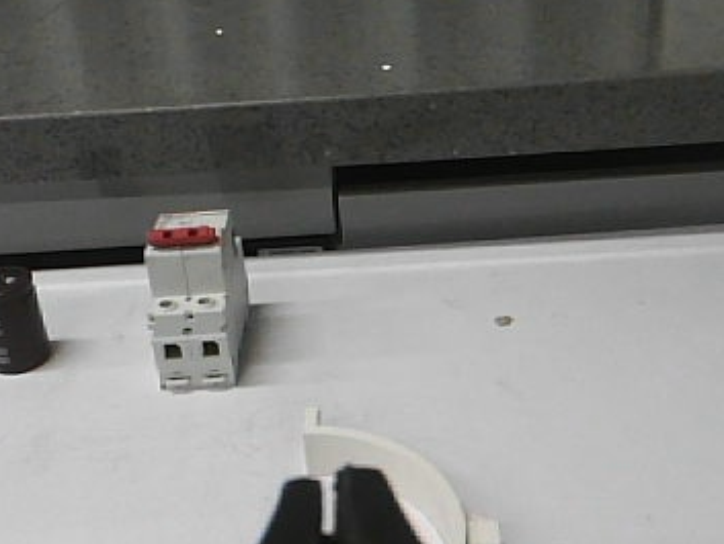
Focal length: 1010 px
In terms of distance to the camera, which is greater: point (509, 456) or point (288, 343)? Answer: point (288, 343)
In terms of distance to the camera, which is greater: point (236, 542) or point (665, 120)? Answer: point (665, 120)
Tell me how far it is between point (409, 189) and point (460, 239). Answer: 4.3 cm
